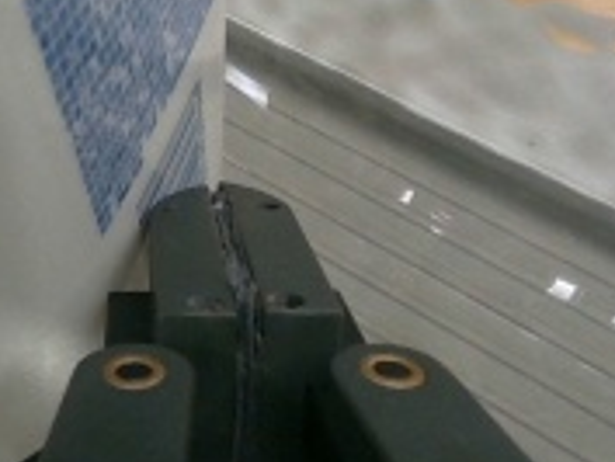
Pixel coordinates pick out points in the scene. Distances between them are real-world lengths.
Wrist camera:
Q: How much distance lies between the spot at pixel 592,213 and the spot at pixel 477,338, point to point?
A: 4 cm.
Q: The spot at pixel 592,213: more than 40 cm from the lens or not?
A: Nope.
Q: What's the camera's distance to the spot at pixel 488,92?
A: 19 cm.
Q: What's the spatial distance between the spot at pixel 415,251 and the spot at pixel 373,147?
A: 3 cm.
Q: How far into the scene is the spot at pixel 588,366, counting from the camera?
A: 18 cm.
Q: From the camera, how far is the spot at pixel 477,338?
A: 18 cm.
Q: Judge whether the spot at pixel 366,220 lies more than 9 cm away from the camera.
A: Yep.
